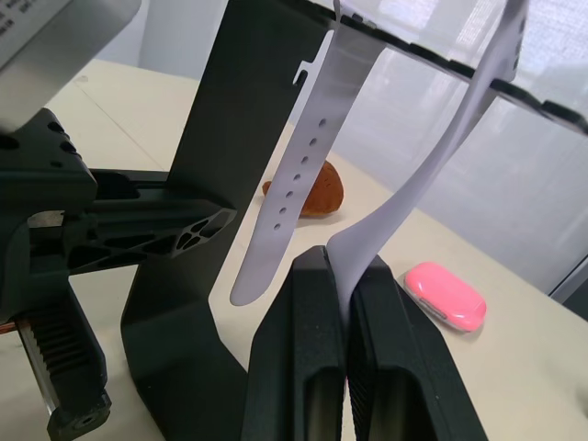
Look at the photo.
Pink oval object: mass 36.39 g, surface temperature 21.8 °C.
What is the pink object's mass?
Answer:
The pink object's mass is 36.39 g.
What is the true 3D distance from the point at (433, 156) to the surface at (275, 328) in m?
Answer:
~0.043 m
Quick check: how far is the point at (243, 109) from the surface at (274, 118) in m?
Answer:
~0.016 m
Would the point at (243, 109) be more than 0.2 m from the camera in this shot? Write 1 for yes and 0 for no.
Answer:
0
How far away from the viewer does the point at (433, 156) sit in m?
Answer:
~0.067 m
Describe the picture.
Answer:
A black gripper pinches a pale lavender strap above a cream surface, with a rounded brown object and a bright pink oval object behind it.
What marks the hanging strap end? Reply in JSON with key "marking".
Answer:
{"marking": "a row of small holes"}
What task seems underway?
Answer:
Handling a flexible strap
